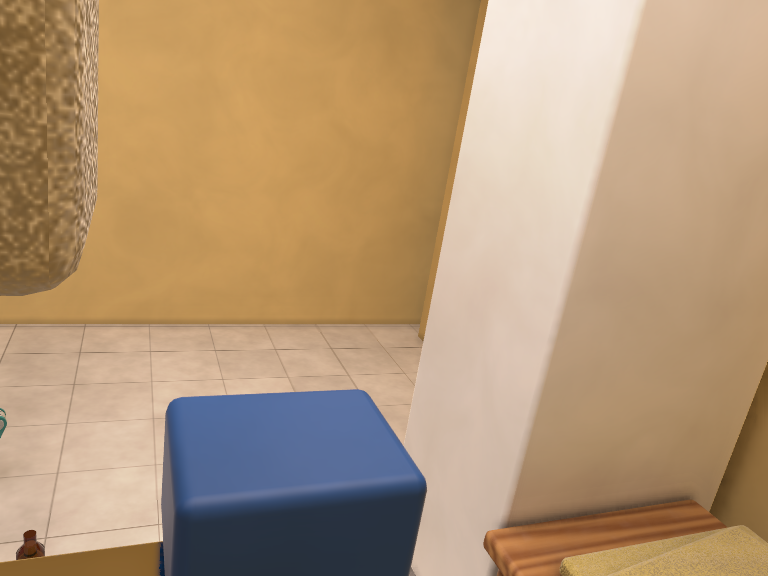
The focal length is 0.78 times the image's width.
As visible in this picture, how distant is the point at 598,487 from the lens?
4.763 feet

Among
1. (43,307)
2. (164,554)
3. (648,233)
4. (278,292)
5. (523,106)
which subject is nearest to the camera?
(164,554)

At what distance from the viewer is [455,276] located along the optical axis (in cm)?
160.2

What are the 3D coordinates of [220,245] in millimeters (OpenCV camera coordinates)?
(-853, -222, 3145)

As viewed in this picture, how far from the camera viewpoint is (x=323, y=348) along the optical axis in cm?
320.3

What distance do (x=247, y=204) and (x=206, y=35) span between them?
81.5cm

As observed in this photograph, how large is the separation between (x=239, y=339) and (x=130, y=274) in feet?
2.07

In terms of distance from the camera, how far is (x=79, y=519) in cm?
179.5

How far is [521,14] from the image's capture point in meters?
1.35

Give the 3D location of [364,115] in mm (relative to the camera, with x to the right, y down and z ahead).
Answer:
(-103, -910, 3179)

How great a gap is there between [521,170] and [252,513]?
1051 millimetres

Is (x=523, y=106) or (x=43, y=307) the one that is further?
(x=43, y=307)

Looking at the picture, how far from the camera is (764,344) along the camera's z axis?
149.1 centimetres

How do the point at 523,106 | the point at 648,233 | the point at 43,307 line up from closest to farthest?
the point at 648,233
the point at 523,106
the point at 43,307

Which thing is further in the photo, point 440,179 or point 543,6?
point 440,179

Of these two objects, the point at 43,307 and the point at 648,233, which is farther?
the point at 43,307

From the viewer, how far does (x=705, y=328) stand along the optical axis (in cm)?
139.1

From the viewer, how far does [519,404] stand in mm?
1327

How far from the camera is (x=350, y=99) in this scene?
10.249ft

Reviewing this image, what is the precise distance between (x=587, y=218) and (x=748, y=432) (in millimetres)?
951

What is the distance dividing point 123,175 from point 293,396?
2.58 meters

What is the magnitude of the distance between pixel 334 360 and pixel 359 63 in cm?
152.2

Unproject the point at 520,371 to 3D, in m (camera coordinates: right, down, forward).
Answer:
(0.300, 0.184, 1.327)
